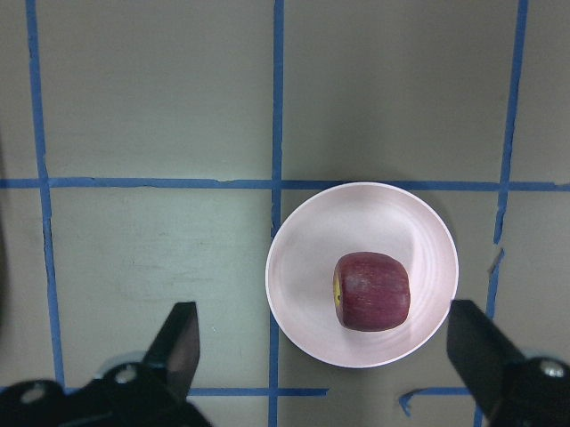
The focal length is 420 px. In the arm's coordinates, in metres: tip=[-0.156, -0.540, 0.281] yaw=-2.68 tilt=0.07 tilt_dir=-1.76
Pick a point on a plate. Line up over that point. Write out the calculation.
Plate: pixel (357, 217)
Spot straight below the gripper: (299, 212)
Gap right in the picture ≈ 0.062 m
Gap up in the picture ≈ -0.011 m
Picture right, in the arm's axes = (cos(yaw), sin(yaw)) = (cos(-2.68), sin(-2.68)) = (-0.895, -0.445)
Picture up, in the arm's axes = (-sin(yaw), cos(yaw)) = (0.445, -0.895)
Move = gap right · picture right + gap up · picture up = 0.062 · (-0.895, -0.445) + (-0.011) · (0.445, -0.895) = (-0.060, -0.018) m
New position = tip + move = (-0.156, -0.540) + (-0.060, -0.018) = (-0.216, -0.558) m
Length of the move = √((-0.060)² + (-0.018)²) = 0.063 m
Already lined up (within 0.02 m)? 0.063 ≥ 0.02, so no
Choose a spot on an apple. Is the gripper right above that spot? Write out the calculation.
Apple: pixel (370, 285)
Spot straight below the gripper: (299, 212)
Gap right in the picture ≈ 0.061 m
Gap up in the picture ≈ -0.059 m
Picture right, in the arm's axes = (cos(yaw), sin(yaw)) = (cos(-2.68), sin(-2.68)) = (-0.895, -0.445)
Picture up, in the arm's axes = (-sin(yaw), cos(yaw)) = (0.445, -0.895)
Move = gap right · picture right + gap up · picture up = 0.061 · (-0.895, -0.445) + (-0.059) · (0.445, -0.895) = (-0.081, 0.026) m
New position = tip + move = (-0.156, -0.540) + (-0.081, 0.026) = (-0.237, -0.514) m
Length of the move = √((-0.081)² + 0.026²) = 0.085 m
Lined up (within 0.02 m)? 0.085 ≥ 0.02, so no
